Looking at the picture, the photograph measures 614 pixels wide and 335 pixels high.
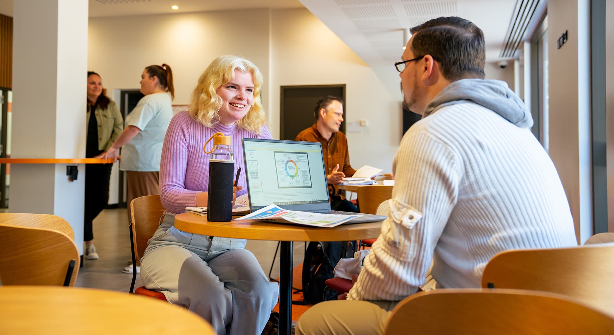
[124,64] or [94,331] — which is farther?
[124,64]

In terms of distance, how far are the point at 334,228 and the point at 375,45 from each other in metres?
5.98

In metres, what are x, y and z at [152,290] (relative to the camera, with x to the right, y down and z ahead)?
(-0.54, 0.43, 1.60)

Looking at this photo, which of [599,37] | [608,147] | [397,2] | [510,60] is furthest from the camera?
[510,60]

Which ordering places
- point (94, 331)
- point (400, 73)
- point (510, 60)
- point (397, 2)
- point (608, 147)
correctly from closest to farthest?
point (94, 331), point (400, 73), point (608, 147), point (397, 2), point (510, 60)

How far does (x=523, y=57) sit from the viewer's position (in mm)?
6902

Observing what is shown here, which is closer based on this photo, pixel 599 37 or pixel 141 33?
pixel 599 37

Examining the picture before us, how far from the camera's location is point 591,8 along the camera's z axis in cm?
347

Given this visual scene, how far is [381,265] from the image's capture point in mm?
1052

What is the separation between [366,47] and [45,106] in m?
4.69

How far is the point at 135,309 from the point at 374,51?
7.10 meters

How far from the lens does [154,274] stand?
163 centimetres

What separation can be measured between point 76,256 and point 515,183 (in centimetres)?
108

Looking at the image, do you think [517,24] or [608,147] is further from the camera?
[517,24]

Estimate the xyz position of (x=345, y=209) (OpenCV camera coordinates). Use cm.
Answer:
(33, 36, 387)

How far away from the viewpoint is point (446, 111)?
109 cm

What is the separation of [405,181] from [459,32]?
531 millimetres

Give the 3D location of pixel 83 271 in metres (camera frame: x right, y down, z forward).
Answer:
(-1.82, 0.85, 3.71)

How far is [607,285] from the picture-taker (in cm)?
83

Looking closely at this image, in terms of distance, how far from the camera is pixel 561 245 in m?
1.05

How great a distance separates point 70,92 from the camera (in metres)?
3.88

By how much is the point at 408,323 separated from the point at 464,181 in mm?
448

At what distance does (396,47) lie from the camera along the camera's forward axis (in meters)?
6.98
